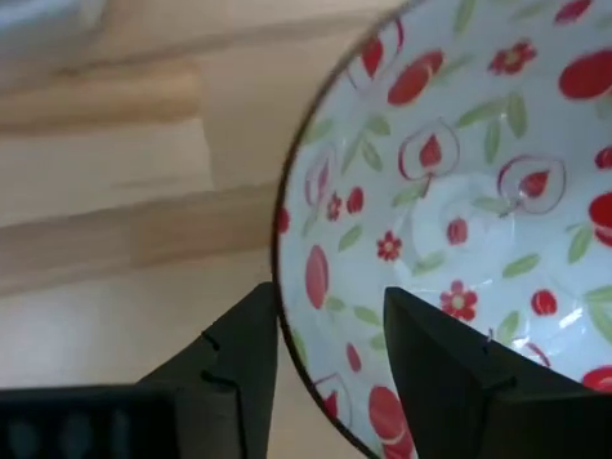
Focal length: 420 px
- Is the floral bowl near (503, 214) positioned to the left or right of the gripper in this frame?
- Right.
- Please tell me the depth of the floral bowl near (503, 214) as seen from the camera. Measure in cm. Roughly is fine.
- 14 cm.
